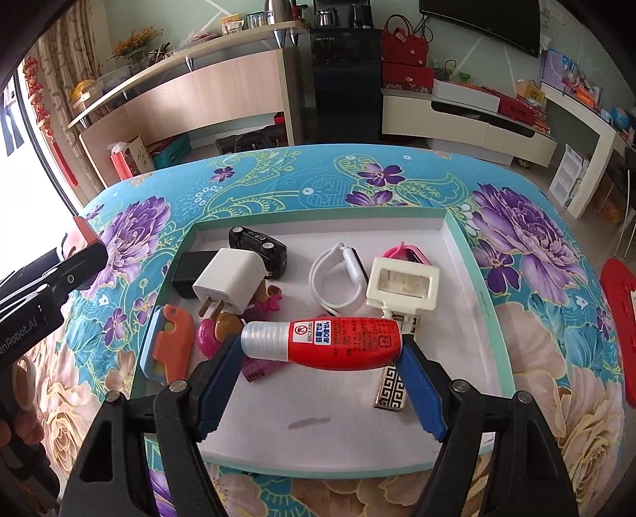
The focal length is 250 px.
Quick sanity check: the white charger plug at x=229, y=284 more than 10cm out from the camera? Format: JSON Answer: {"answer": true}
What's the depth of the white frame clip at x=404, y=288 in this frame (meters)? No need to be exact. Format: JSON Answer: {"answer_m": 0.17}
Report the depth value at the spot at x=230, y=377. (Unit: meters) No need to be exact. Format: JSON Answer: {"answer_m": 0.09}
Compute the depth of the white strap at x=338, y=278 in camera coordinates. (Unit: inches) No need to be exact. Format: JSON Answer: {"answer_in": 9}
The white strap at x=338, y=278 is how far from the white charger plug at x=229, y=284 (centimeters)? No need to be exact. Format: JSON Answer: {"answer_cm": 10}
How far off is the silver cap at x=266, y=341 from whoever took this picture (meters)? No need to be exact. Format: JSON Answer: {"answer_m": 0.11}
